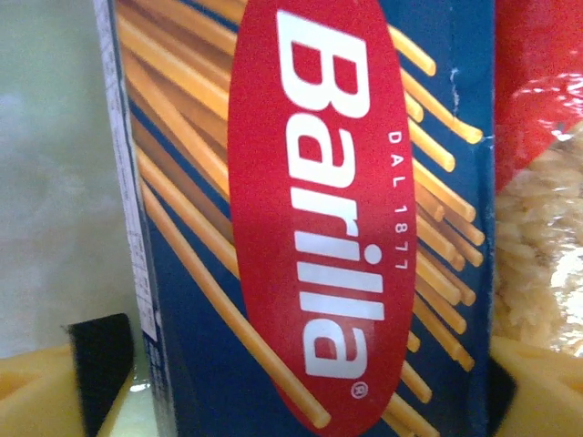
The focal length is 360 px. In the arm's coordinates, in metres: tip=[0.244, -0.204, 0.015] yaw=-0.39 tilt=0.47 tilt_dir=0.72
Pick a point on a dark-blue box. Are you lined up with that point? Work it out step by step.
Dark-blue box: at (310, 182)
Spot straight below the gripper: (295, 330)
Offset right in the picture ≈ -0.004 m
Offset up in the picture ≈ 0.039 m
Picture right, in the arm's axes = (cos(yaw), sin(yaw)) = (cos(-0.39), sin(-0.39)) = (0.925, -0.380)
Picture up, in the arm's axes = (-sin(yaw), cos(yaw)) = (0.380, 0.925)
Move = offset right * picture right + offset up * picture up = -0.004 * (0.925, -0.380) + 0.039 * (0.380, 0.925) = (0.011, 0.038) m
New position = tip + move = (0.244, -0.204) + (0.011, 0.038) = (0.255, -0.166) m
Length of the move = sqrt(0.011^2 + 0.038^2) = 0.040 m
Lined up (within 0.02 m)? 0.040 >= 0.02, so no
